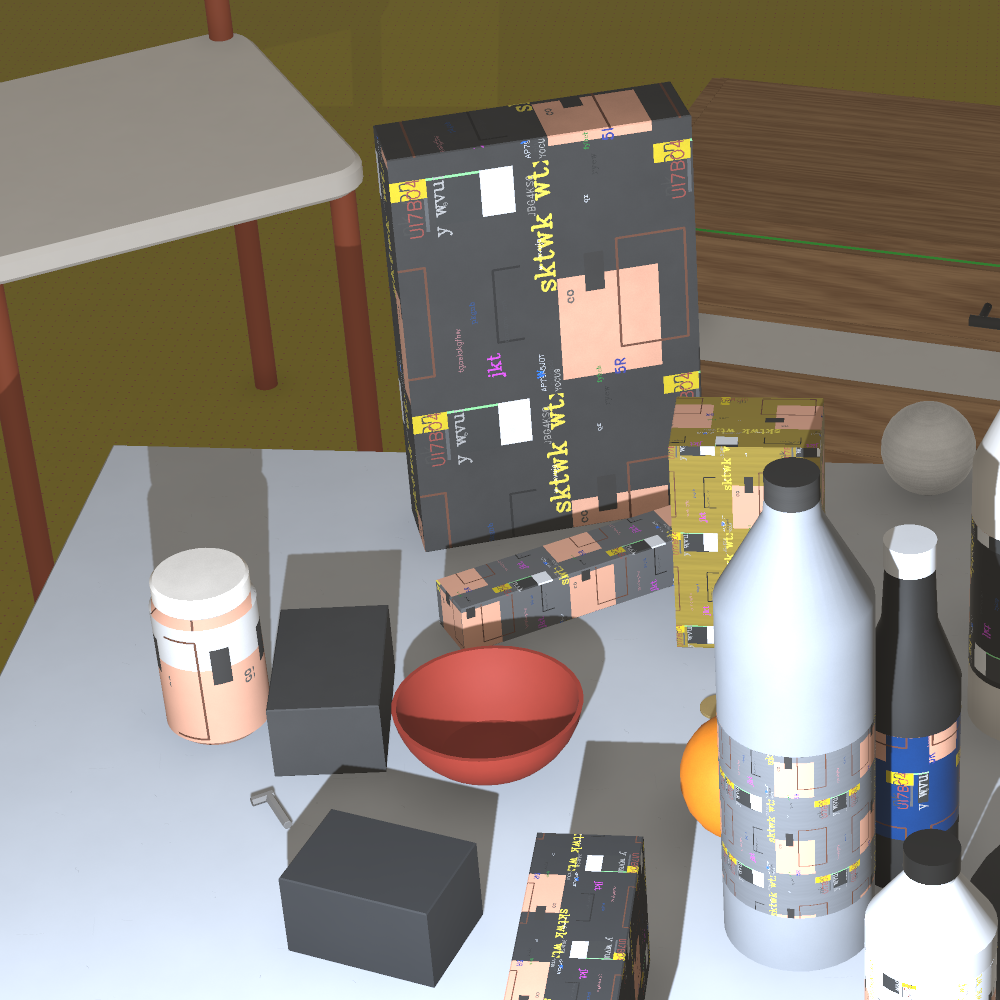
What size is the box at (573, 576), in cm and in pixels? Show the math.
Actual size ~ 16.6 cm
Endpoints: (440, 620), (672, 545)
Apparent size = sqrt((672 - 440)**2 + (620 - 545)**2) = 244 px
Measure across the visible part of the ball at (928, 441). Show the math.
Actual size ~ 6.5 cm
Endpoints: (928, 401), (928, 494)
Apparent size = 494 - 401 = 93 px
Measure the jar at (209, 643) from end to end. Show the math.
Actual size ~ 12.7 cm
Endpoints: (194, 549), (225, 743)
Apparent size = sqrt((225 - 194)**2 + (743 - 549)**2) = 196 px
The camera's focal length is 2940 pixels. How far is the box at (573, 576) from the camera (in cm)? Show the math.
Distance = focal length * actual size / apparent size = 2940 * 16.6 / 244 = 200.0 cm
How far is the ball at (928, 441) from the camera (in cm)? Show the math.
Distance = focal length * actual size / apparent size = 2940 * 6.5 / 93 = 205.5 cm
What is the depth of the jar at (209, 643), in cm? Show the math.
Distance = focal length * actual size / apparent size = 2940 * 12.7 / 196 = 190.5 cm
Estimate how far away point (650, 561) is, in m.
1.995
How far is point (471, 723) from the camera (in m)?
1.891
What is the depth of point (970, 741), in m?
1.848
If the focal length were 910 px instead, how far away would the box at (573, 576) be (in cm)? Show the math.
Distance = focal length * actual size / apparent size = 910 * 16.6 / 244 = 61.9 cm
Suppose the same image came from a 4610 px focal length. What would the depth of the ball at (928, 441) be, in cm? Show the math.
Distance = focal length * actual size / apparent size = 4610 * 6.5 / 93 = 322.2 cm
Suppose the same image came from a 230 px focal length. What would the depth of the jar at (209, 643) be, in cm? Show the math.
Distance = focal length * actual size / apparent size = 230 * 12.7 / 196 = 14.9 cm
